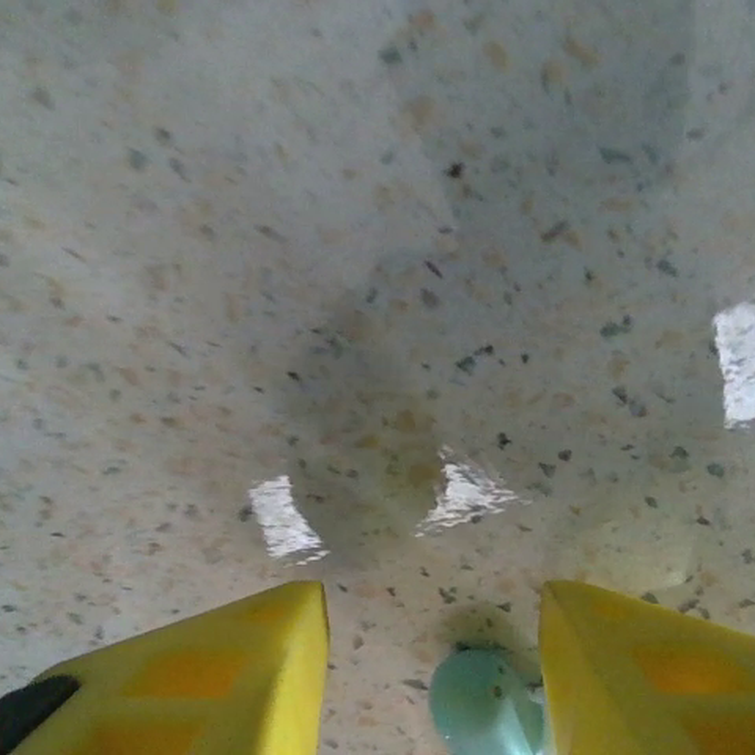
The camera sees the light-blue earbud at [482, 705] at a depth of 9 cm.
